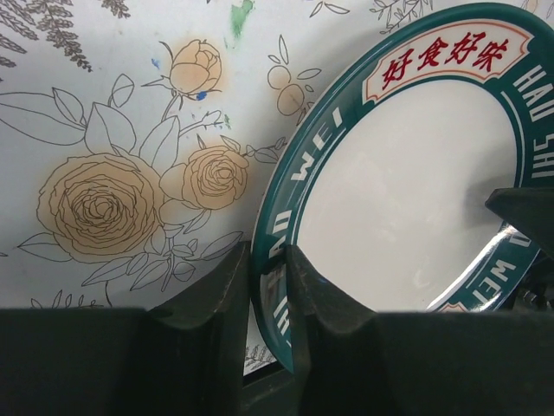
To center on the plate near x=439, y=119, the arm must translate right.
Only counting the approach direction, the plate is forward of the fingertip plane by 5.8 centimetres.
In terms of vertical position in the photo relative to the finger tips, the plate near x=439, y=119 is further up.
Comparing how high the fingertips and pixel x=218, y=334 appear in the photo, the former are higher.
